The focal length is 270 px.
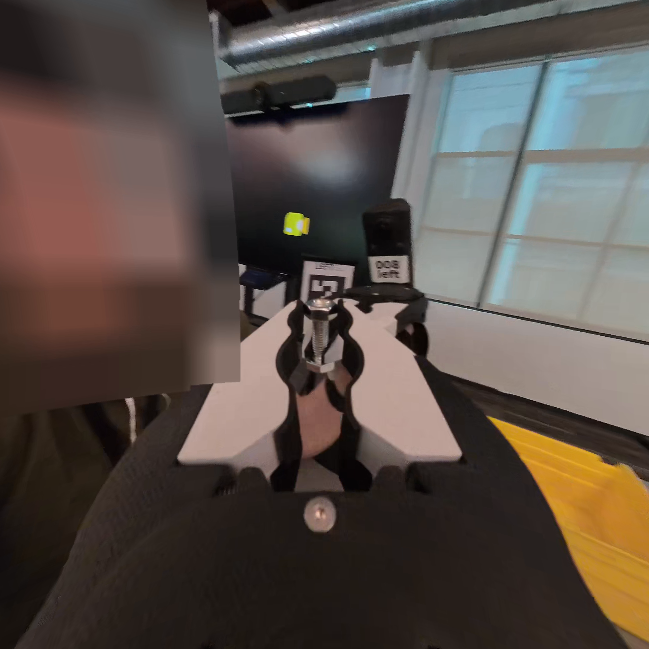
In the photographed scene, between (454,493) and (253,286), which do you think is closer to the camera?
(454,493)

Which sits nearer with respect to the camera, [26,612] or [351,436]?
[351,436]

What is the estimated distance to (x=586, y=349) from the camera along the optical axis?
226.8cm

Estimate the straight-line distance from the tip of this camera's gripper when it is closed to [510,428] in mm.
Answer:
536

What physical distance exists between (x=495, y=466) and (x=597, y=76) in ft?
11.23

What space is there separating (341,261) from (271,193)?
1.08 m

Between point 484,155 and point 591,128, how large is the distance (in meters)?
0.72

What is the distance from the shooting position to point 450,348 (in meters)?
2.76

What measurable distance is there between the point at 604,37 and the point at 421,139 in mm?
1300

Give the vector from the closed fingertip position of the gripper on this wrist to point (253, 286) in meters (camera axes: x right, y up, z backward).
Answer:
(-0.470, 0.241, -1.653)

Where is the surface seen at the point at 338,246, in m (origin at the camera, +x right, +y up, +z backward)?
(0.082, 0.454, -1.593)

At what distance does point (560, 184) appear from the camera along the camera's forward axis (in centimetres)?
224.9

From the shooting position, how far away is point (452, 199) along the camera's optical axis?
103.83 inches

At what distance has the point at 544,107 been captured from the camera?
2.22 metres

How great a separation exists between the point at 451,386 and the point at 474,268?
297.5 centimetres

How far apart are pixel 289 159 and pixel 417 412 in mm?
1896

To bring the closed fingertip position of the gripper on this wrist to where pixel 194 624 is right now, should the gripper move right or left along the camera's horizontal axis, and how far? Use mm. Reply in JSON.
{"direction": "left", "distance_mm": 17}

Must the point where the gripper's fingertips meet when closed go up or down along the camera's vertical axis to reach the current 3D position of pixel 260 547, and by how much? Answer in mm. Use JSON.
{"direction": "down", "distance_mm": 51}

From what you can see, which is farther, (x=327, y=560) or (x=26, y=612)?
(x=26, y=612)

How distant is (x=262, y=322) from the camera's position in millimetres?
2192

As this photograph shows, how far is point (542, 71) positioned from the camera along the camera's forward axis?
7.204 feet

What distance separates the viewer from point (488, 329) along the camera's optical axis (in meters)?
2.58

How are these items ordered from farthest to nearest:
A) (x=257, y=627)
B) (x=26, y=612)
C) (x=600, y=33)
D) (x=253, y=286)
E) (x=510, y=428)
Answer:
(x=600, y=33) > (x=253, y=286) > (x=510, y=428) > (x=26, y=612) > (x=257, y=627)

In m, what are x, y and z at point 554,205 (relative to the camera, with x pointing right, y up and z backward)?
(1.937, 1.005, -2.289)

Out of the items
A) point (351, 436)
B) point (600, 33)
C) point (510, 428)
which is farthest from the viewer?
point (600, 33)

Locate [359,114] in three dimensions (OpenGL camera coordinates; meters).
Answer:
(0.181, 1.087, -1.409)

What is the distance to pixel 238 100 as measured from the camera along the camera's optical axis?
165.0 centimetres
